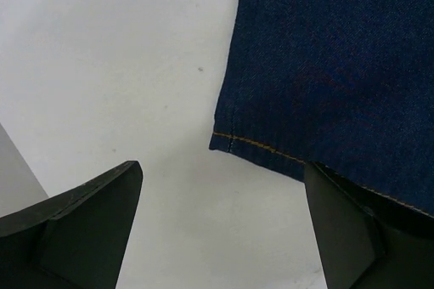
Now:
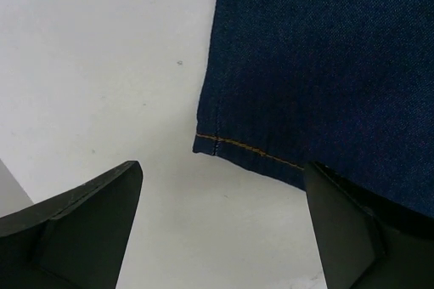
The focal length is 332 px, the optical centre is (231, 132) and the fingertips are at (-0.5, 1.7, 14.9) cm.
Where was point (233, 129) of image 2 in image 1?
[247, 128]
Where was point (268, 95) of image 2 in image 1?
[280, 97]
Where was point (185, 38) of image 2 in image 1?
[207, 47]
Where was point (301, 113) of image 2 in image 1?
[308, 113]
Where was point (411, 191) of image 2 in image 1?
[405, 184]
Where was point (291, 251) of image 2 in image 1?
[296, 245]
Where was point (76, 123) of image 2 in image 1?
[99, 124]
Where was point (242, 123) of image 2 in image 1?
[255, 122]
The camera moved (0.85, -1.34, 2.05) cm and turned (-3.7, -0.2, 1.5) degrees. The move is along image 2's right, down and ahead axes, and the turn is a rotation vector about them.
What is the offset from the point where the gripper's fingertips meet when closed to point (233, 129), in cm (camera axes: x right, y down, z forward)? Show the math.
In image 1: (247, 128)
Lens distortion: small
With the camera's turn undone = (247, 128) rotated by (3.7, 0.2, -1.5) degrees = (248, 106)
Shift in y = 106 - 129 = -23 px
Pixels from centre = 106 - 132 = -26 px
Depth = (focal length × move down - pixels from centre × move ahead) / shift = (332 × (-1.34) - (-26) × 2.05) / (-23) = (-444.88 - (-53.3)) / (-23) = -391.58 / (-23) = 17.0 cm
Right of the camera = (x - centre x) × depth / focal length = (233 - 231) × 17.0 / 332 = 0.1 cm
Down from the camera = (y - centre y) × depth / focal length = (129 - 132) × 17.0 / 332 = -0.2 cm
Offset = (right, down, depth) - fingertips = (0.1, -0.2, 17.0) - (-0.5, 1.7, 14.9) = (0.6, -1.9, 2.1) cm
Between the fingers? no
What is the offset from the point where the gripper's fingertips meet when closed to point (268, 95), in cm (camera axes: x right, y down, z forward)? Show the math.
In image 1: (280, 97)
Lens distortion: small
With the camera's turn undone = (280, 97) rotated by (3.7, 0.2, -1.5) degrees = (280, 74)
Shift in y = 74 - 95 = -21 px
Pixels from centre = 74 - 132 = -58 px
Depth = (focal length × move down - pixels from centre × move ahead) / shift = (332 × (-1.34) - (-58) × 2.05) / (-21) = (-444.88 - (-118.9)) / (-21) = -325.98 / (-21) = 15.5 cm
Right of the camera = (x - centre x) × depth / focal length = (268 - 231) × 15.5 / 332 = 1.7 cm
Down from the camera = (y - centre y) × depth / focal length = (95 - 132) × 15.5 / 332 = -1.7 cm
Offset = (right, down, depth) - fingertips = (1.7, -1.7, 15.5) - (-0.5, 1.7, 14.9) = (2.2, -3.4, 0.6) cm
Between the fingers? no
